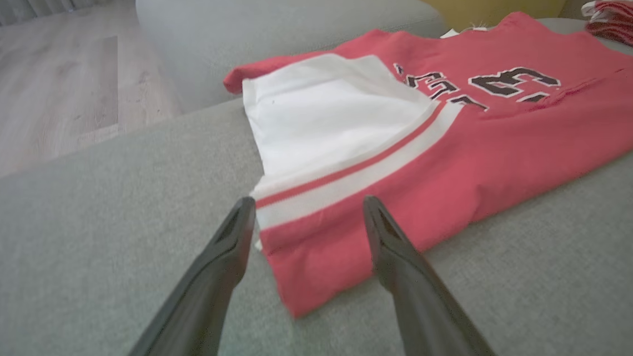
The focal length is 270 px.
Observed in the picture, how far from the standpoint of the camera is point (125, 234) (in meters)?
0.141

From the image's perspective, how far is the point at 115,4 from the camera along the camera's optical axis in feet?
7.657

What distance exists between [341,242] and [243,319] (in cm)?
5.2

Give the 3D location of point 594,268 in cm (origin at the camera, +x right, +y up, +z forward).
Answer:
(12.5, -4.1, 11.9)

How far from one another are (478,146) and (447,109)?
0.031 metres

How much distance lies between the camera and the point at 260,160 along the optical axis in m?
0.179

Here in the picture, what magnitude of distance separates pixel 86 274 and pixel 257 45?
1.339ft

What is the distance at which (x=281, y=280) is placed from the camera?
108mm

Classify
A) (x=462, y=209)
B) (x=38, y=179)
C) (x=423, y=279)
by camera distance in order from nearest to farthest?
1. (x=423, y=279)
2. (x=462, y=209)
3. (x=38, y=179)

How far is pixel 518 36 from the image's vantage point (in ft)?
1.072

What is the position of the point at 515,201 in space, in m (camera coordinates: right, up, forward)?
(0.104, -0.012, 0.142)

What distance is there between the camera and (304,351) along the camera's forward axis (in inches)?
3.90

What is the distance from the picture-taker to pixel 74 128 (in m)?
0.893

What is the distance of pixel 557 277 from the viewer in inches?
4.59

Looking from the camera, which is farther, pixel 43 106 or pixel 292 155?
pixel 43 106

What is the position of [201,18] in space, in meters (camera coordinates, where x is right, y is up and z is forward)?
(-0.235, 0.328, 0.544)

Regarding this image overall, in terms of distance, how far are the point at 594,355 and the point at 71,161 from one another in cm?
33.1

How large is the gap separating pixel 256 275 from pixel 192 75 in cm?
48.0

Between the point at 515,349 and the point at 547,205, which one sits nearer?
the point at 515,349

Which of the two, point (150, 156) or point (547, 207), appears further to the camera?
point (150, 156)

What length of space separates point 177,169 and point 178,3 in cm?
69.7

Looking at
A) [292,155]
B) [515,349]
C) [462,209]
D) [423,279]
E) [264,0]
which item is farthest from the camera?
[264,0]

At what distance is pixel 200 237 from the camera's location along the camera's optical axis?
5.36 inches
